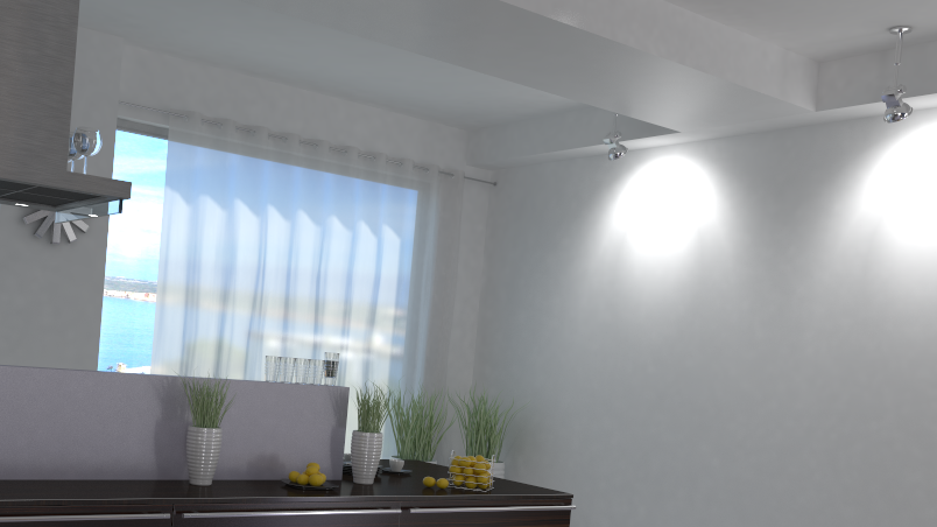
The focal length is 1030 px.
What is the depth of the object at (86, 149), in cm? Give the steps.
Endpoints: (85, 129), (85, 173)
Actual size ≈ 19.0 cm
Apparent size = 173 − 129 = 44 px
Depth = focal length × actual size ÷ apparent size = 1030 × 19.0 ÷ 44 = 444.8 cm
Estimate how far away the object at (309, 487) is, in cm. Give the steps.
Endpoints: (283, 485), (339, 487)
Actual size ≈ 24.9 cm
Apparent size = √((339 − 283)² + (487 − 485)²) = 56 px
Depth = focal length × actual size ÷ apparent size = 1030 × 24.9 ÷ 56 = 458.0 cm
